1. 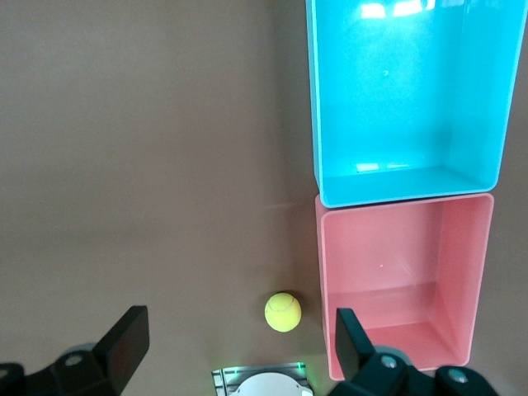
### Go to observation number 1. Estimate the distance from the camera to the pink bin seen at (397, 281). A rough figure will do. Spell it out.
fifty-nine centimetres

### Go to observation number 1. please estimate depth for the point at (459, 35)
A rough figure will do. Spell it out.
forty-five centimetres

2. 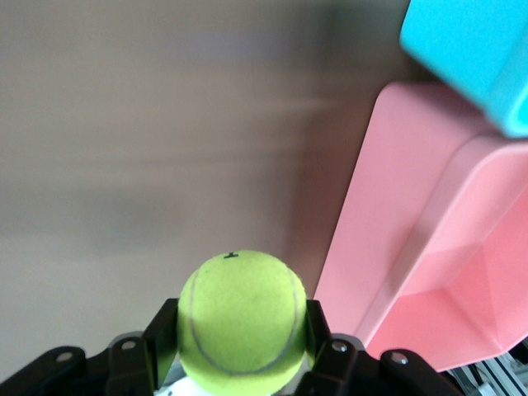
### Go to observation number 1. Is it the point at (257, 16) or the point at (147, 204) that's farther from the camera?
the point at (147, 204)

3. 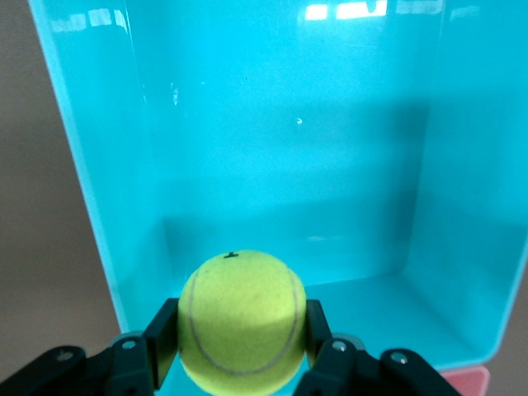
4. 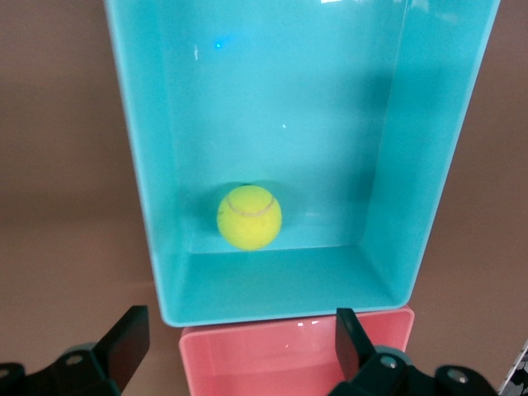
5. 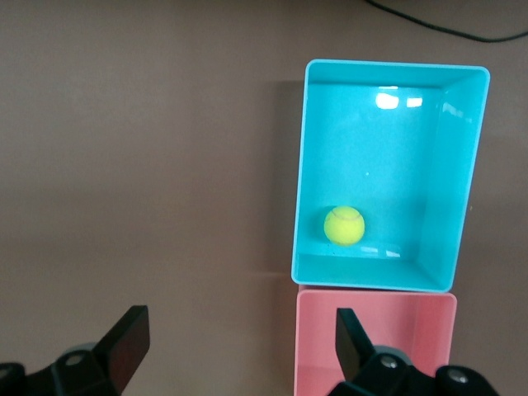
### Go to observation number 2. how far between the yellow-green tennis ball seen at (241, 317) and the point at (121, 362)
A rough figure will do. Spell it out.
four centimetres

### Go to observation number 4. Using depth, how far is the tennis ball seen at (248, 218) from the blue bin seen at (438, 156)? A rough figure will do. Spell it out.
seventeen centimetres

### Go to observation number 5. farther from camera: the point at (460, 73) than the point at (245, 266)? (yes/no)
no

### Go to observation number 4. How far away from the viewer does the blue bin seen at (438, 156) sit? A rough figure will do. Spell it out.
twenty-six centimetres

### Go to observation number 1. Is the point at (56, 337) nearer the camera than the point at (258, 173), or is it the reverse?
the point at (258, 173)

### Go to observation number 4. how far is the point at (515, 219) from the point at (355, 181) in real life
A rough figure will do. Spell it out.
twenty-three centimetres

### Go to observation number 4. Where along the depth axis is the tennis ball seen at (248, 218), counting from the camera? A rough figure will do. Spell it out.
twenty-nine centimetres

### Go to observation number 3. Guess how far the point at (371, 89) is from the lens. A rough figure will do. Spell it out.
twenty-four centimetres

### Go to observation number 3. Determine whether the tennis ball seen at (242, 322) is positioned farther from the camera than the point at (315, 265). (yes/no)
no

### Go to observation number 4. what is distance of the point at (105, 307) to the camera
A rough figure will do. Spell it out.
thirty-nine centimetres

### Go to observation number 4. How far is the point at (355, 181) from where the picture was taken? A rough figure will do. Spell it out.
thirty-five centimetres

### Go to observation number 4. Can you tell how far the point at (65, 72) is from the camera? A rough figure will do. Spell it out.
twenty-seven centimetres

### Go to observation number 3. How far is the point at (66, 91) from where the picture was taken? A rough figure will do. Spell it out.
thirteen centimetres

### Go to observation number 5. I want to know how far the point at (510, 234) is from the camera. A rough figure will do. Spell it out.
fifty-five centimetres

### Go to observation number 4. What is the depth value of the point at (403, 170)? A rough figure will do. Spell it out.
thirty centimetres

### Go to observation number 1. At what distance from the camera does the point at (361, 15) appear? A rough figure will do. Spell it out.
forty-four centimetres

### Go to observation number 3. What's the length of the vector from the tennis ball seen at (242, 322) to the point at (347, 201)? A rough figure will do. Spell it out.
seventeen centimetres

